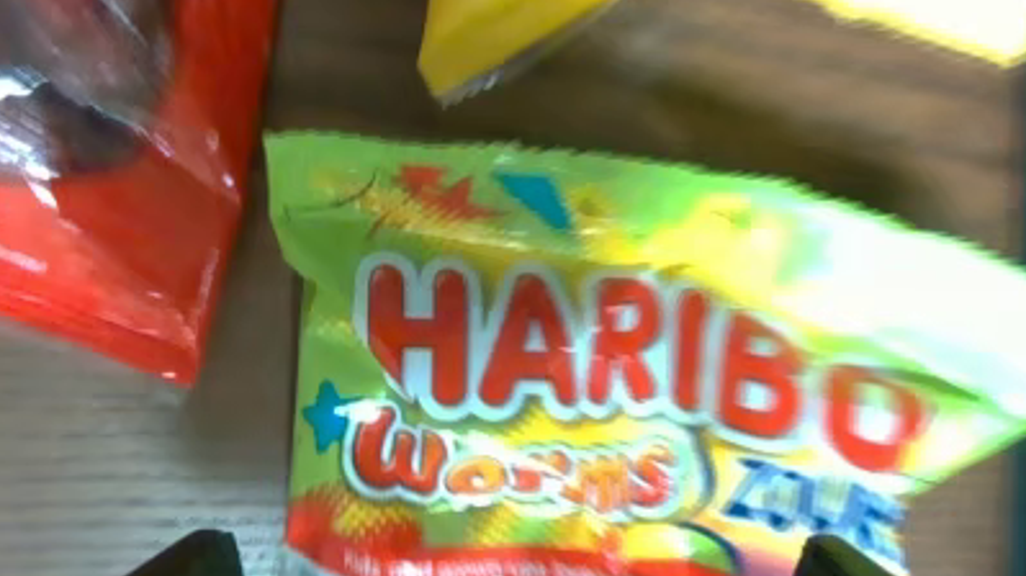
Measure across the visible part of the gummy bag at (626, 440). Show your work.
Actual size ≈ 12.8 cm
Endpoints: (293, 437), (1003, 445)
Size in the image = √((1003 − 293)² + (445 − 437)²) = 710 px
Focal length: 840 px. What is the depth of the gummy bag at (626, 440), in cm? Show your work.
Distance = focal length × actual size / size in the image = 840 × 12.8 / 710 = 15.1 cm
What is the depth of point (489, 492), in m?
0.146
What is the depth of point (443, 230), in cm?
14.0
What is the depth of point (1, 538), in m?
0.154
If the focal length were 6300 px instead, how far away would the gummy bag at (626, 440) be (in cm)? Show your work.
Distance = focal length × actual size / size in the image = 6300 × 12.8 / 710 = 113.6 cm
